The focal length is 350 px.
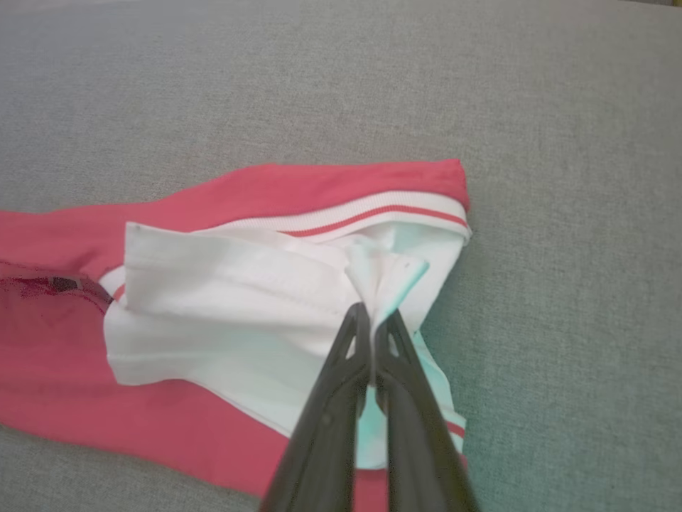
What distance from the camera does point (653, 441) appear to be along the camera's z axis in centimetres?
12.6

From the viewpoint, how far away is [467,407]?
14.5 cm

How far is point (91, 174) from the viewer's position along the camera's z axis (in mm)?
240

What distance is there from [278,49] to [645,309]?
28.4cm

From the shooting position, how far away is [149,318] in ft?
0.462

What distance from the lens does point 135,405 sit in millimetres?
164

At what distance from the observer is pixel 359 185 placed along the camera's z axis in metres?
0.167

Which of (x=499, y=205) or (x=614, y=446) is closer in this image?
(x=614, y=446)

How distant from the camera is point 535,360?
14.8 cm

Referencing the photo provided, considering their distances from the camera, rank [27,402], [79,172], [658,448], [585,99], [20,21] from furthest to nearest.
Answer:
[20,21], [79,172], [585,99], [27,402], [658,448]

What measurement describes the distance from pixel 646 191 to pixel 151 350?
0.254m

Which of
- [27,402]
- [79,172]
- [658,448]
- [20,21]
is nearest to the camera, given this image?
[658,448]

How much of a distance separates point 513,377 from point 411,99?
174 mm

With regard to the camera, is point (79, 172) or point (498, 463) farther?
point (79, 172)

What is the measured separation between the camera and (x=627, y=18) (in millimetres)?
242

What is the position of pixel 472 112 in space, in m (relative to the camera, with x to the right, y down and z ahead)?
(0.080, -0.087, 0.214)

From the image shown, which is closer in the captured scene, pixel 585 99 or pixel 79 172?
pixel 585 99

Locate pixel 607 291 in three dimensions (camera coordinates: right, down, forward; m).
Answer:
(0.126, 0.016, 0.155)

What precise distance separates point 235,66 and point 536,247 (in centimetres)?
23.9

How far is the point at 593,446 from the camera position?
0.427 ft

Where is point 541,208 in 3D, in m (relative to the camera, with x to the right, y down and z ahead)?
(0.105, -0.025, 0.178)

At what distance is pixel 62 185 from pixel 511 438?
300 mm

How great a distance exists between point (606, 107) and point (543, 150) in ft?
0.181
